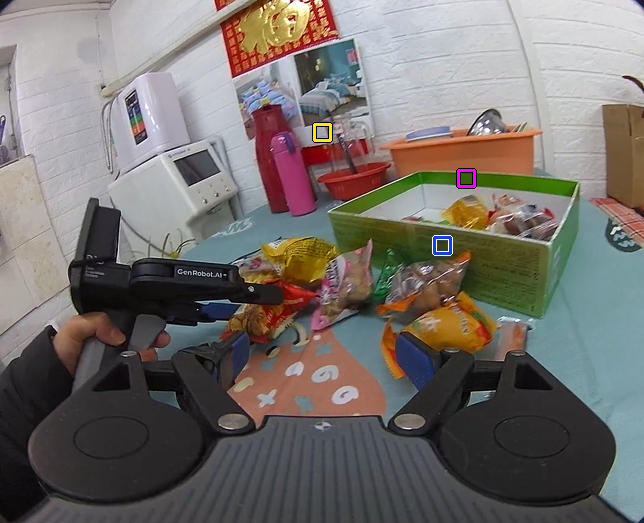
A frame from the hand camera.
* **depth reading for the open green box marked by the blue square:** 25.5 centimeters
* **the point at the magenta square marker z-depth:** 40.9 centimeters
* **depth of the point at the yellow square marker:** 76.2 centimeters
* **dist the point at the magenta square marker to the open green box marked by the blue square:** 22.0 centimeters
